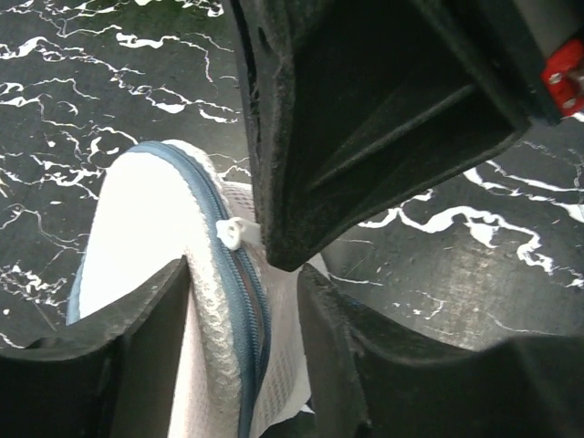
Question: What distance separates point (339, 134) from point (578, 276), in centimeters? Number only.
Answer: 24.0

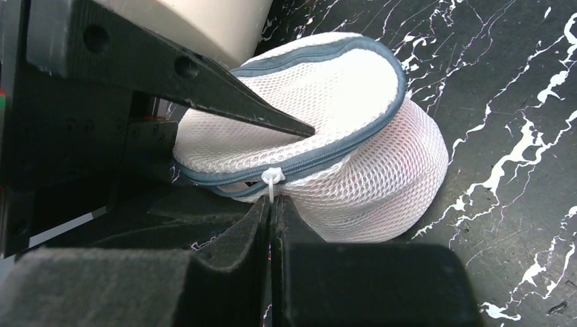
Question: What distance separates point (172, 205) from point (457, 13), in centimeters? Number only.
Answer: 30.4

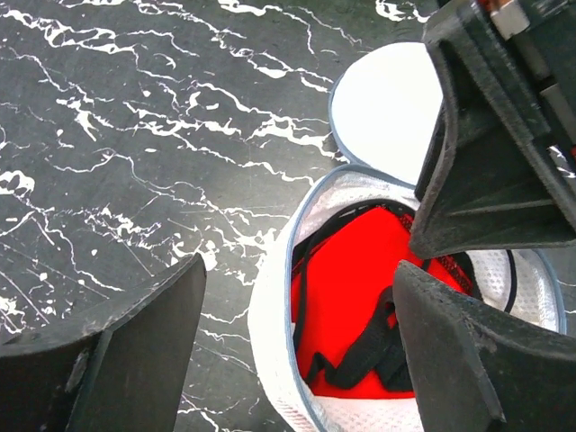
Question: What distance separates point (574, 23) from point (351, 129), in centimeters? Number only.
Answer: 23.4

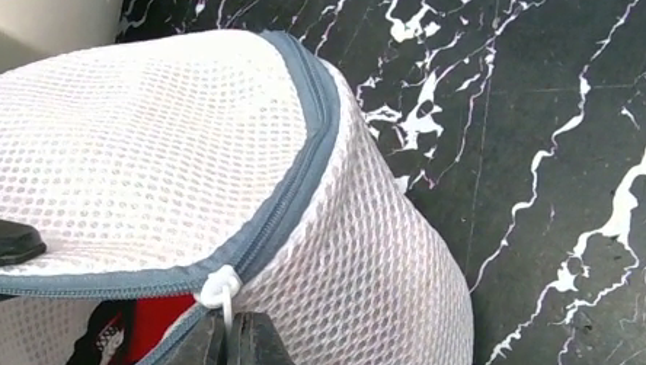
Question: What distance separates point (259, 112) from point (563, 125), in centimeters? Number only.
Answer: 15.4

